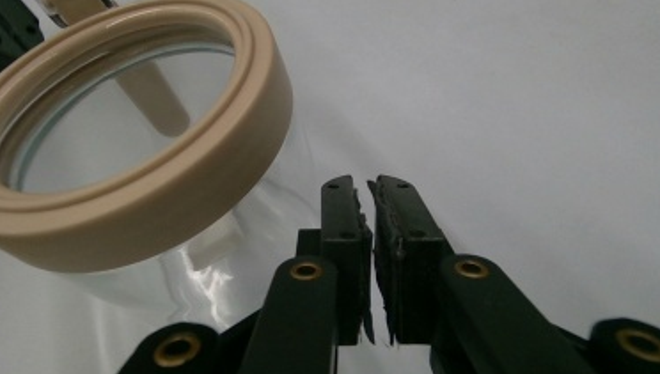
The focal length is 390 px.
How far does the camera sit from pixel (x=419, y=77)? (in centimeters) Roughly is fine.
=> approx. 21 cm
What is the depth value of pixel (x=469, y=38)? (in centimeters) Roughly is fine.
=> approx. 22 cm
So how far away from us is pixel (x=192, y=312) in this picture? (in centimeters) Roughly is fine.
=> approx. 15 cm
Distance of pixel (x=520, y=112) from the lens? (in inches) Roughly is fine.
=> approx. 7 in
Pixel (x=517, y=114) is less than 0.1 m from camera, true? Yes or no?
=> no
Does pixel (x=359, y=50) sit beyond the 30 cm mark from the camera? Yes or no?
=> no
